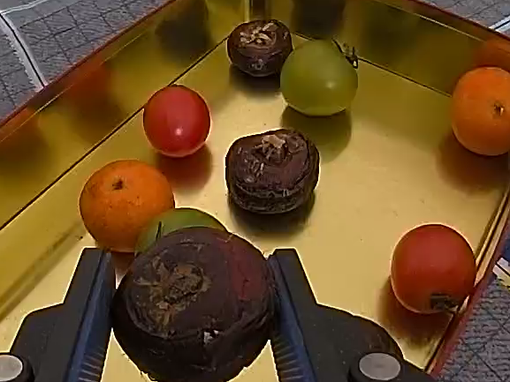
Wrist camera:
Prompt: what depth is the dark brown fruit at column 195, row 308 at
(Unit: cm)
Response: 10.0

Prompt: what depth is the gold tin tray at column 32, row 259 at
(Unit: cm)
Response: 21.9

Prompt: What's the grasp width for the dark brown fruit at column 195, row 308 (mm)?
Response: 32

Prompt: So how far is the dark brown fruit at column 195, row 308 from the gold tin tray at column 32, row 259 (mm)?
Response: 138

